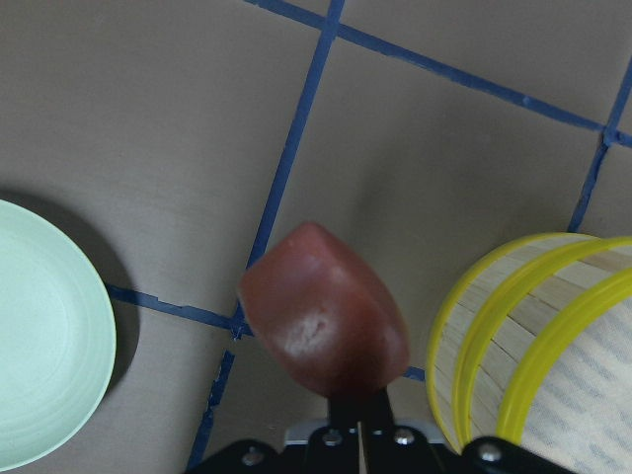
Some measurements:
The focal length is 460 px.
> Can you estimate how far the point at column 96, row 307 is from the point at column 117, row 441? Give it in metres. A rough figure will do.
0.11 metres
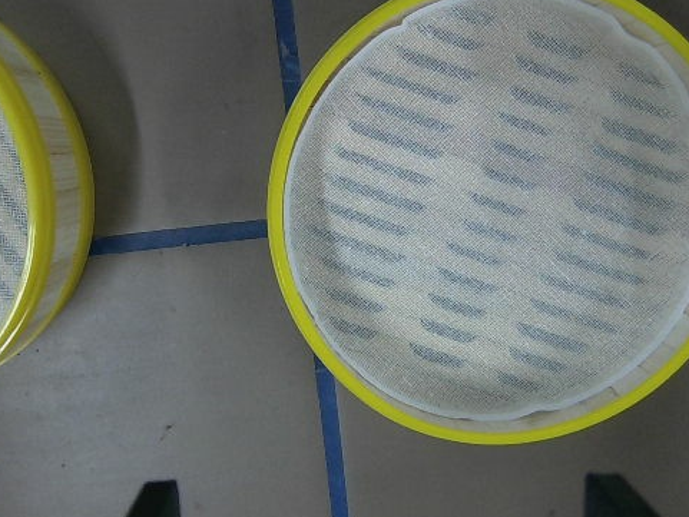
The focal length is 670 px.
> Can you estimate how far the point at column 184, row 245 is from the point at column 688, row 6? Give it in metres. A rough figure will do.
0.30 metres
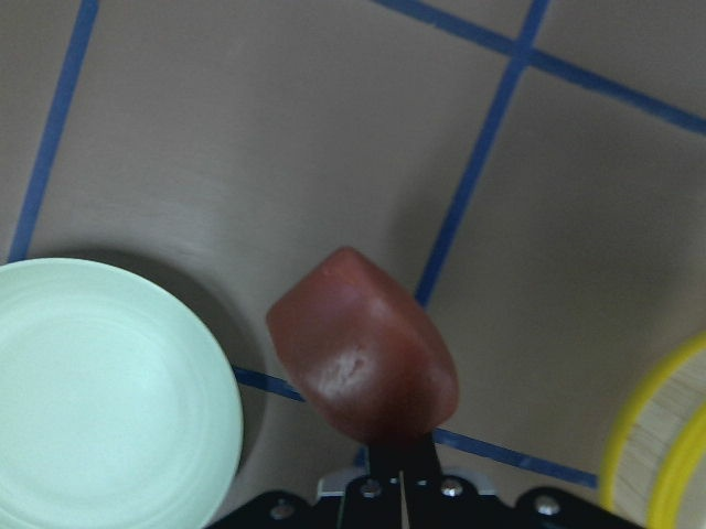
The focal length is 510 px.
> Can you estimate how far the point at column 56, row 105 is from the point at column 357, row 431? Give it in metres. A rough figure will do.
0.27 metres
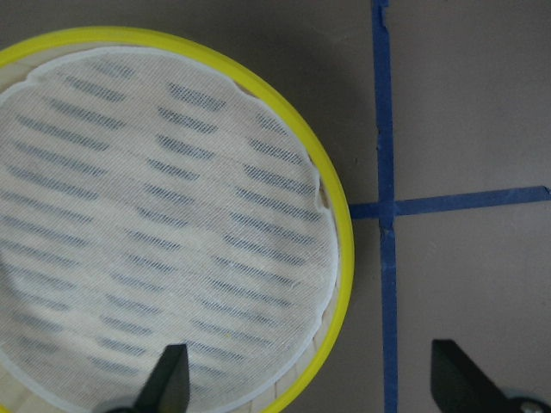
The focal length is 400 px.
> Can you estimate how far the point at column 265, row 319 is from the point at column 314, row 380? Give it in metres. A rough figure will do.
0.08 metres
